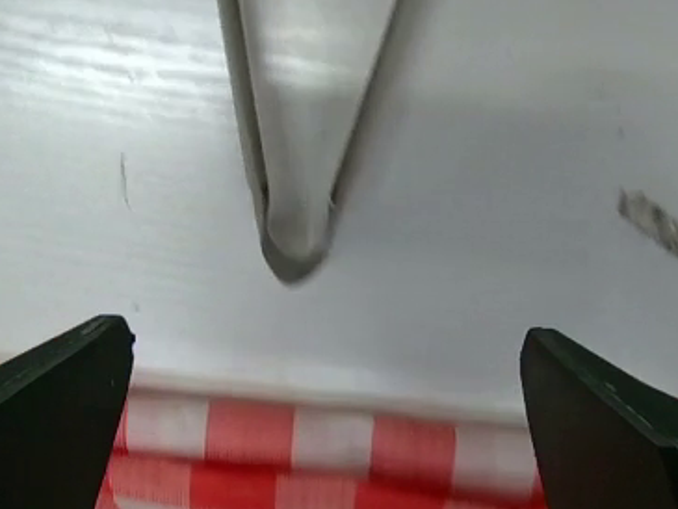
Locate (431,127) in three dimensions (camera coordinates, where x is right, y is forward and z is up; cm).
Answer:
(2.9, 22.9, 4.0)

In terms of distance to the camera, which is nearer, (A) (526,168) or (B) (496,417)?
(A) (526,168)

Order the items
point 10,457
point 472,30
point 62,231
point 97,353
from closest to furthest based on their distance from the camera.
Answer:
point 10,457 → point 97,353 → point 472,30 → point 62,231

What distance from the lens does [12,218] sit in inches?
9.59

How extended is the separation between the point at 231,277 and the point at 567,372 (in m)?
0.148

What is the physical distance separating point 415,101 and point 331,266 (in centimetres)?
6.0

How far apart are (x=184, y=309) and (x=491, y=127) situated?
0.118m

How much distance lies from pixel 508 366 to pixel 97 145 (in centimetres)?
15.5

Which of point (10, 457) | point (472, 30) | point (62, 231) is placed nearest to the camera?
point (10, 457)

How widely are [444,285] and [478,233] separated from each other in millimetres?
21

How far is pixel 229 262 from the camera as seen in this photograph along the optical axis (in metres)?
0.244

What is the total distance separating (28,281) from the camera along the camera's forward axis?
0.249 metres

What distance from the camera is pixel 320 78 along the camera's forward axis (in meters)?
0.227

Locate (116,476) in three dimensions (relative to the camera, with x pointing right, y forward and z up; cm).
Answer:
(-7.4, 24.4, -7.4)

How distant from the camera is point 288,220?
0.786 ft

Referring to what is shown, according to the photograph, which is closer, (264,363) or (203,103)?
(203,103)

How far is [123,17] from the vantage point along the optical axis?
0.738 ft

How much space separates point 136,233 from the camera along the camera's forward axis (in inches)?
9.57

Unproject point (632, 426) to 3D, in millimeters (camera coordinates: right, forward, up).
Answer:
(37, 90, -21)

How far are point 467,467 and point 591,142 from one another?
115 mm

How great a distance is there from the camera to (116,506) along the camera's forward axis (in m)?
0.253

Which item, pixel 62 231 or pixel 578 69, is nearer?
pixel 578 69

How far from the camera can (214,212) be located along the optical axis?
0.240m
